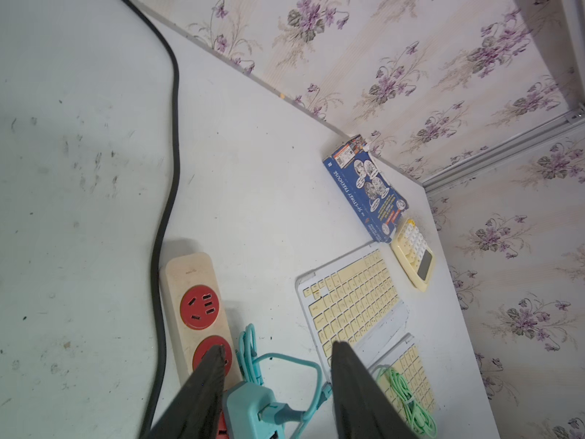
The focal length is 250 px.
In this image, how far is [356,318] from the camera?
40.0 cm

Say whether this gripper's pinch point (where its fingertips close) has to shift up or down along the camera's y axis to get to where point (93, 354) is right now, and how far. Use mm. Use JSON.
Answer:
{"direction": "down", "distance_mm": 53}

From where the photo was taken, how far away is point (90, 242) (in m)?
0.21

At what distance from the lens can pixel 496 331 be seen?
2.260 ft

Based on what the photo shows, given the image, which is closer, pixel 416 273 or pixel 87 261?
pixel 87 261

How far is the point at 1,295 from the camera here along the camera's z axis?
0.17m

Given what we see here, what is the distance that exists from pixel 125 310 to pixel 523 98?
2.888 ft

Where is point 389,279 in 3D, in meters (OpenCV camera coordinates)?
(0.191, 0.111, 0.498)

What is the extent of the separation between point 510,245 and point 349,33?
2.215 feet

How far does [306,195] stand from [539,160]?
0.71 m

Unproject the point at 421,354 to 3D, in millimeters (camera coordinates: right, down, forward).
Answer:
(242, 240, 481)

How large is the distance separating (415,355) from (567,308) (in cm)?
44.1

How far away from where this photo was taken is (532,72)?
0.56m

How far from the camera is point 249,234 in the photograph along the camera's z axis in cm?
32.7

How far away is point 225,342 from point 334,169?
357 mm

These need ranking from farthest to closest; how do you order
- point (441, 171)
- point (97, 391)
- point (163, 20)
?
point (441, 171)
point (163, 20)
point (97, 391)

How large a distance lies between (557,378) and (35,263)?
95.9cm

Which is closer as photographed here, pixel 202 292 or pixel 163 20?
pixel 202 292

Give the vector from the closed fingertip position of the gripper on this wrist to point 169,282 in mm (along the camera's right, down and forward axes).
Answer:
(-109, 5, 125)

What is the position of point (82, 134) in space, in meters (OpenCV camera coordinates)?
(-0.214, -0.080, 0.239)

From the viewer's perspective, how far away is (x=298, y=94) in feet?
1.76

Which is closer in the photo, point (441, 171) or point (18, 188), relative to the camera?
point (18, 188)

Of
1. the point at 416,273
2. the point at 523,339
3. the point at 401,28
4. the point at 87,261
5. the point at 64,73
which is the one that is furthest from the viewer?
the point at 523,339

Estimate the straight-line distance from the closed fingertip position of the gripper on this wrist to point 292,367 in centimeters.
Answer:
23.9

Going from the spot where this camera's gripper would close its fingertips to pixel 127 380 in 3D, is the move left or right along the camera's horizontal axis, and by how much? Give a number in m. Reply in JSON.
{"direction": "left", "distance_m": 0.133}

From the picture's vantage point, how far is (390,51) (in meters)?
0.49

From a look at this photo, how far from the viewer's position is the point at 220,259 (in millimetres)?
289
